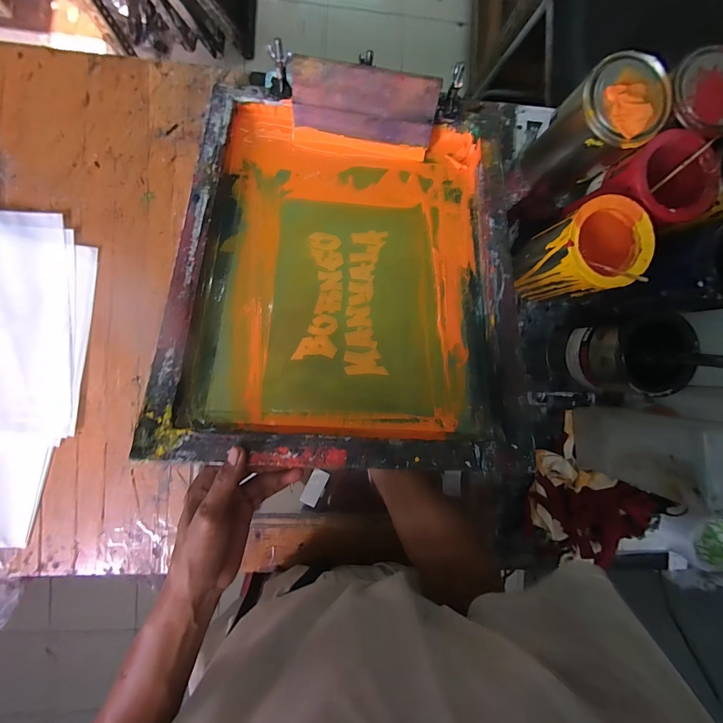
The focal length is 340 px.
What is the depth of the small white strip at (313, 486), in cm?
53.6
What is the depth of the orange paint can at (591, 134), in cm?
46.7
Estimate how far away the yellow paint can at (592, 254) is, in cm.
47.9
